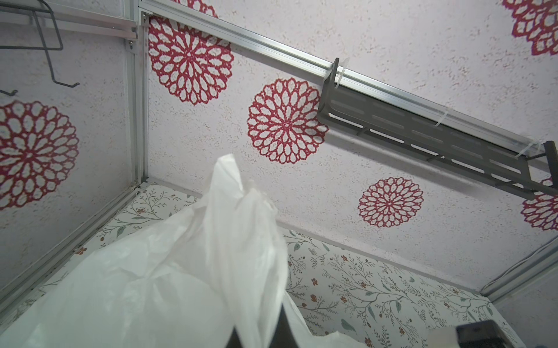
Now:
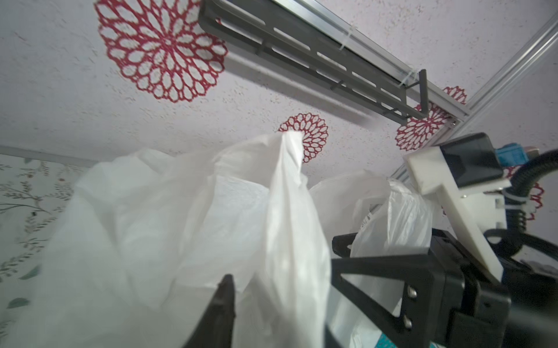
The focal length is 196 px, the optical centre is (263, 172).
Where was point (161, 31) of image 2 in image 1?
[284, 119]
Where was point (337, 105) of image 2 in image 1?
[433, 172]
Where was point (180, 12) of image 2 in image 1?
[299, 107]
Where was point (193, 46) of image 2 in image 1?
[303, 127]
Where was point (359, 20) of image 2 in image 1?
[455, 100]
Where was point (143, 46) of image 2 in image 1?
[270, 128]
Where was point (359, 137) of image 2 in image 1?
[464, 206]
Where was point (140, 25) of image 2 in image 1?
[272, 116]
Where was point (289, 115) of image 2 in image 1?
[379, 178]
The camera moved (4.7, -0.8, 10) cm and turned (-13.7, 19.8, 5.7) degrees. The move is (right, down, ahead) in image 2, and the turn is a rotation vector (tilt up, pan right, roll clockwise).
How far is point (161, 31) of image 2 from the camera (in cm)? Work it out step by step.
In image 1: (284, 119)
Lens distortion: small, but non-square pixels can throw off triangulation
Depth by eye ≈ 34.1 cm
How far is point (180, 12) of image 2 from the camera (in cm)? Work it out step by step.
In image 1: (299, 107)
Lens distortion: small, but non-square pixels can throw off triangulation
Depth by eye ≈ 33.0 cm
